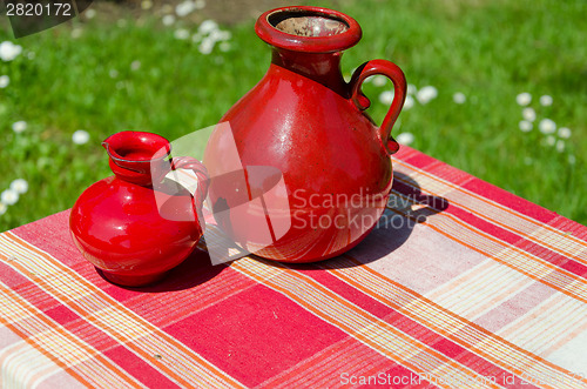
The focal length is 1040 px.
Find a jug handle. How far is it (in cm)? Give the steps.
Position in the image: (395, 104)
Endpoints: (372, 60), (393, 153)
Apparent size = √((393 − 372)² + (153 − 60)²) = 95 px
Actual size ≈ 8.9 cm
Distance = focal length × actual size / apparent size = 1040 × 8.9 / 95 = 97.4 cm
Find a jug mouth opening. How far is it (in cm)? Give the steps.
Position in the image: (308, 29)
Endpoints: (255, 25), (361, 33)
Apparent size = √((361 − 255)² + (33 − 25)²) = 106 px
Actual size ≈ 10.1 cm
Distance = focal length × actual size / apparent size = 1040 × 10.1 / 106 = 99.1 cm
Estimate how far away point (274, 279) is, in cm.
100.2
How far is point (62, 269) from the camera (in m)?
0.996
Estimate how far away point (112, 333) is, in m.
0.918
